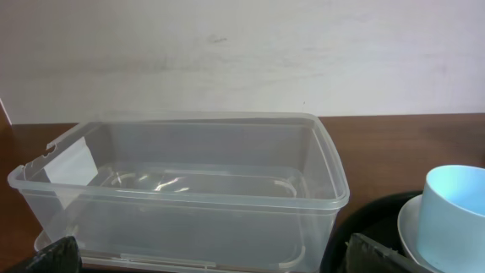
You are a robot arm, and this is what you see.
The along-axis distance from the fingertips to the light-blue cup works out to 11.0 centimetres.
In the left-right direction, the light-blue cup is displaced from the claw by 19.8 centimetres to the right.
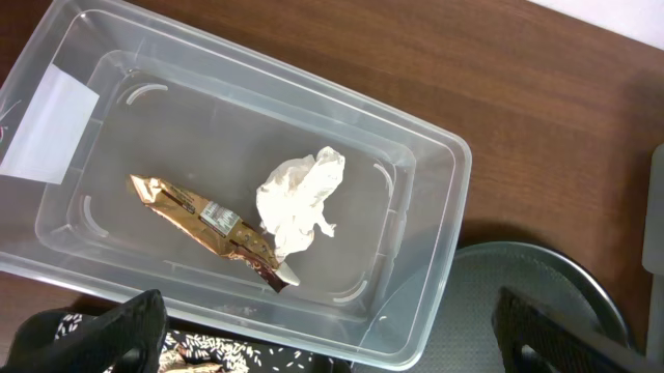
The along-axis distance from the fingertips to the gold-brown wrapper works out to 18.2 centimetres.
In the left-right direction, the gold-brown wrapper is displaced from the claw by 10.9 centimetres to the left.
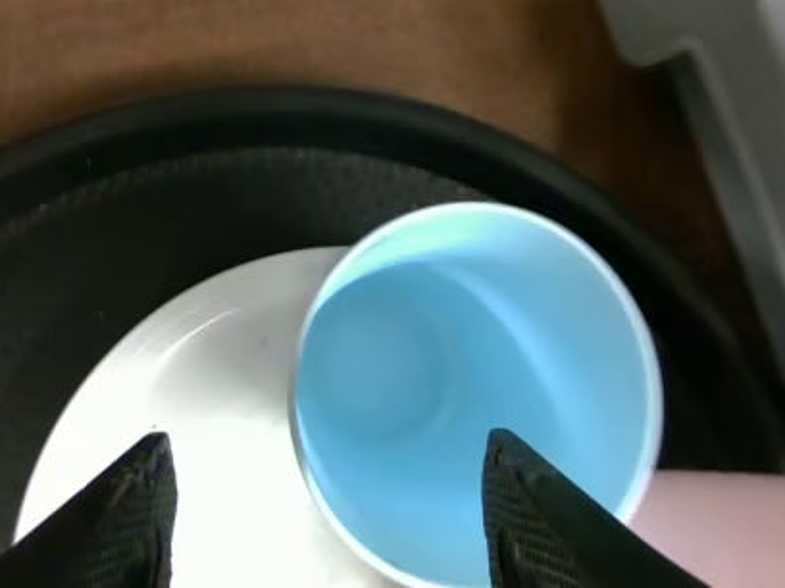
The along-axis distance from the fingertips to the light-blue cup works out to 9.2 centimetres.
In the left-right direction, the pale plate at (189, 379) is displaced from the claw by 4.5 centimetres to the left.
